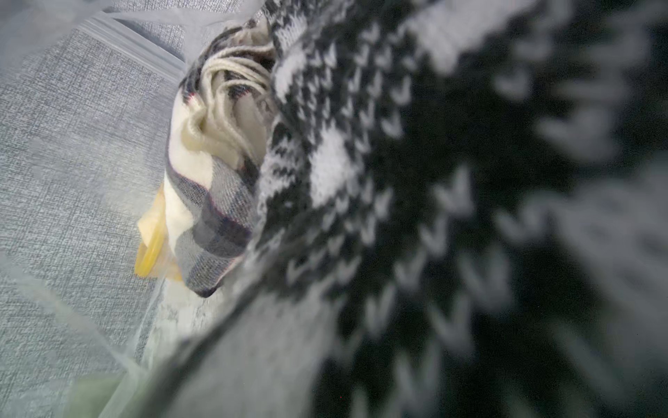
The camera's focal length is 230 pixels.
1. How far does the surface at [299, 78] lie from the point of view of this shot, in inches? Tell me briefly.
Looking through the camera, the surface at [299, 78] is about 3.1 in away.
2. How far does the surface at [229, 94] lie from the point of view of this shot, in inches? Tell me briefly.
Looking through the camera, the surface at [229, 94] is about 5.3 in away.
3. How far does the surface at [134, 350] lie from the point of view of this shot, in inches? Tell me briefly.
Looking through the camera, the surface at [134, 350] is about 19.5 in away.
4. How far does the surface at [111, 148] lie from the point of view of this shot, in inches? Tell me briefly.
Looking through the camera, the surface at [111, 148] is about 19.8 in away.
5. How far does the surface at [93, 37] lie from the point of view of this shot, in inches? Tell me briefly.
Looking through the camera, the surface at [93, 37] is about 19.7 in away.
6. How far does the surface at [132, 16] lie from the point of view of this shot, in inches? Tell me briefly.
Looking through the camera, the surface at [132, 16] is about 20.4 in away.
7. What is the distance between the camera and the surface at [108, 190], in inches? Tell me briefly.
The surface at [108, 190] sits 19.5 in from the camera.
